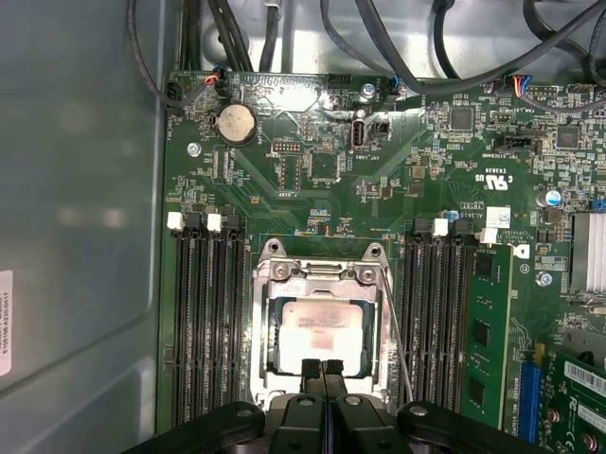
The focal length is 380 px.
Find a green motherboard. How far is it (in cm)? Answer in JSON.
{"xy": [470, 184], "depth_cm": 20.4}
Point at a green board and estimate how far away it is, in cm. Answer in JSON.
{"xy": [297, 186], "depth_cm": 20.6}
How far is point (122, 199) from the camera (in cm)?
17.0
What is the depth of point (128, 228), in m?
0.176
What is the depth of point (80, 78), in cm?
13.5
